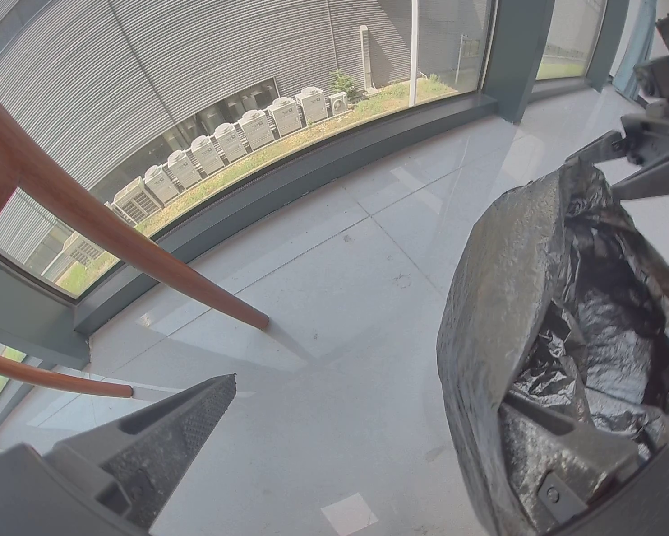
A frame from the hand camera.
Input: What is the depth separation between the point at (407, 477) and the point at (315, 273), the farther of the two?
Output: about 6.9 in
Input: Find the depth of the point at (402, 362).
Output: about 13.2 in
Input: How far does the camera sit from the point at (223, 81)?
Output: about 13.7 in
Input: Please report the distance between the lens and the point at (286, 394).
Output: about 13.2 in
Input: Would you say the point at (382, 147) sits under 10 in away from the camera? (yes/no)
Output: no
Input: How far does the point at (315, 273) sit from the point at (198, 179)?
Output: about 13.7 in
